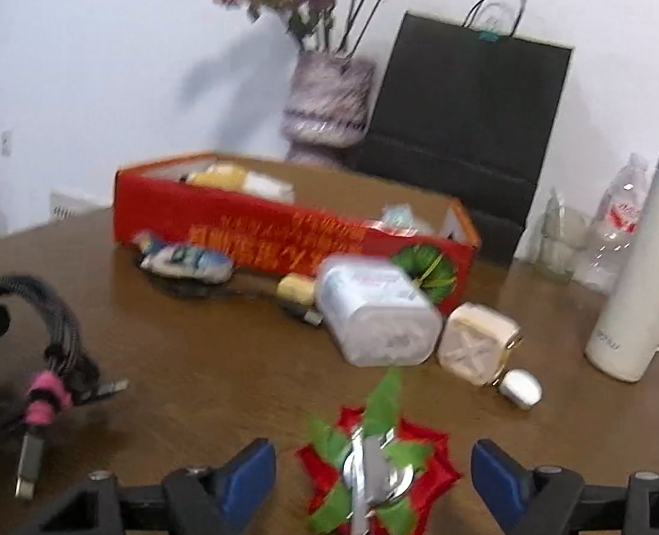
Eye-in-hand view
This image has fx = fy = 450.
depth at the surface at (x=448, y=225) (millimeters): 509
the surface at (x=485, y=150) camera distance (millimeters): 565
camera range to the red-and-green ribbon flower at (x=378, y=479) (millimeters): 136
lens-to-surface at (x=466, y=474) distance (millimeters): 197
estimated depth of the surface at (x=162, y=299) (millimeters): 316
